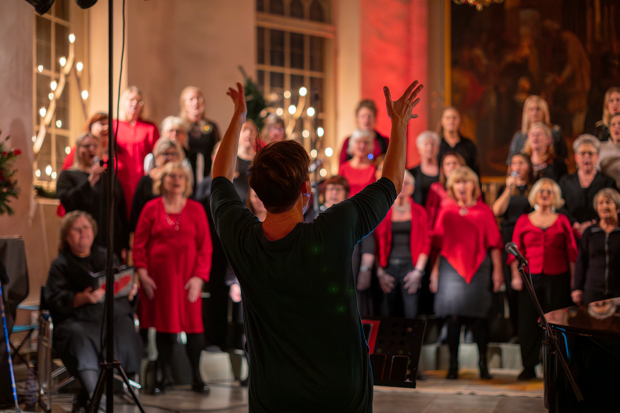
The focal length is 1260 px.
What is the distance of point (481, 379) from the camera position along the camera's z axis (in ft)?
33.0

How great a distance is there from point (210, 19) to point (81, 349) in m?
9.16

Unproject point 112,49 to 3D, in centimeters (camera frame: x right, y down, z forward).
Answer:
(-89, -71, 570)

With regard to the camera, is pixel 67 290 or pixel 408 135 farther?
pixel 408 135

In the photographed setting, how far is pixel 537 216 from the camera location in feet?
33.6

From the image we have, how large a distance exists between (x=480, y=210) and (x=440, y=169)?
4.48 ft

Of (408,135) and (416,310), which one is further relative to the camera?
(408,135)

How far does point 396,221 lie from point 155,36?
577cm

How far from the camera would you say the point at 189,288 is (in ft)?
31.1

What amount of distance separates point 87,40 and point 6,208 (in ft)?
17.8

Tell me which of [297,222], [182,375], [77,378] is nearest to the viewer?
[297,222]

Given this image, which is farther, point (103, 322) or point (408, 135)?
point (408, 135)

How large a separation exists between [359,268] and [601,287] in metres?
2.07

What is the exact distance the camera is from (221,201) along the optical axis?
3562 millimetres

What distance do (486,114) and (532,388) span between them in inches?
372

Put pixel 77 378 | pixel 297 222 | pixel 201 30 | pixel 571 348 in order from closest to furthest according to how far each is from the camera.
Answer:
pixel 297 222
pixel 571 348
pixel 77 378
pixel 201 30

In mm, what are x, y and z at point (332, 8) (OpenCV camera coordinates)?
(349, -3032, 19391)

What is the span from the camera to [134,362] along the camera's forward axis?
853 centimetres

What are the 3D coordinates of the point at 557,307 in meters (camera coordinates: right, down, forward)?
(1.95, 0.80, 9.96)

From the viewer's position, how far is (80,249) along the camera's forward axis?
8445 millimetres

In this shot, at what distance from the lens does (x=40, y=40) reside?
41.9ft

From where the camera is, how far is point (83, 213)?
8555 mm

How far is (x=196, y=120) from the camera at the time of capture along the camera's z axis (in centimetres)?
1159
